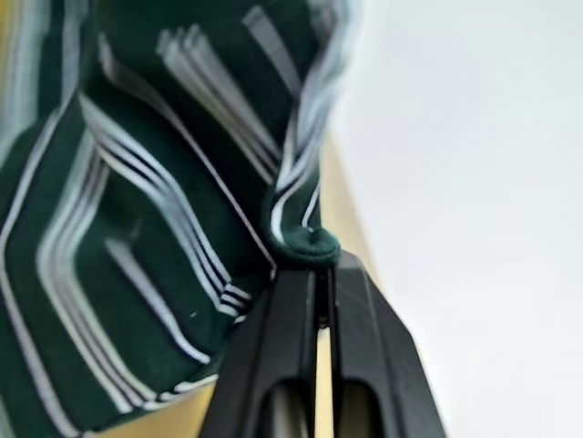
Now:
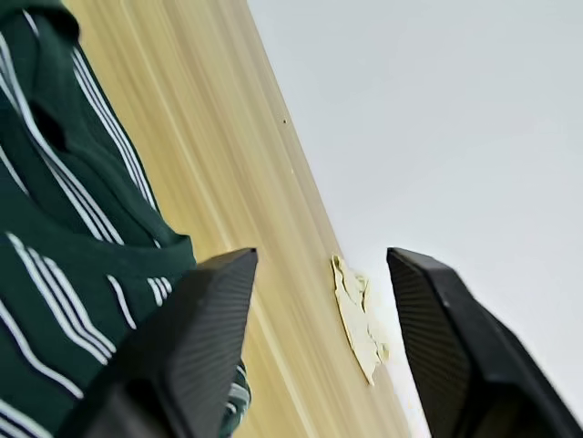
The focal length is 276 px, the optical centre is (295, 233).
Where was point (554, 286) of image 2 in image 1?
out of view
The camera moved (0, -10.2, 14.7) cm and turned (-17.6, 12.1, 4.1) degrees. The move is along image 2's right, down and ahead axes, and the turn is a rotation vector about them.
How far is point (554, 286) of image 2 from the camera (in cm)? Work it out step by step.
In image 1: out of view, so can't triangulate
Depth ≈ 51.1 cm
